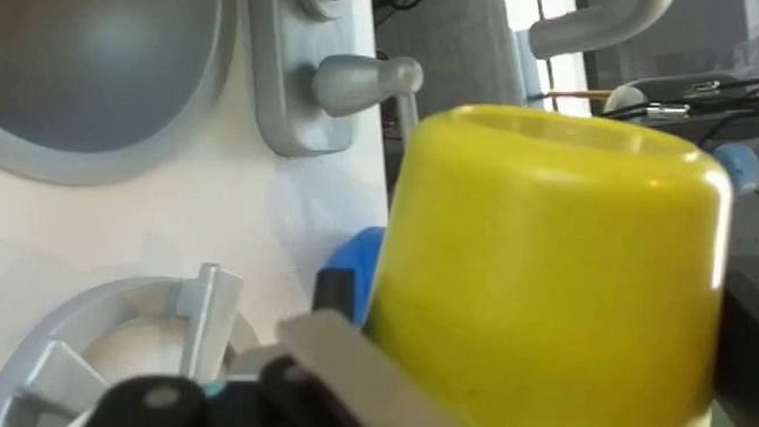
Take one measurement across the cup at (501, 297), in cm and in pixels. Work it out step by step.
Real span: about 5.5 cm
Edge pixels: (372, 284), (718, 320)
Span in the image = sqrt((718 - 372)^2 + (320 - 284)^2) = 348 px
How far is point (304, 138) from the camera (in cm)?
36.8
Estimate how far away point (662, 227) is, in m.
0.121
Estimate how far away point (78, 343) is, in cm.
27.1
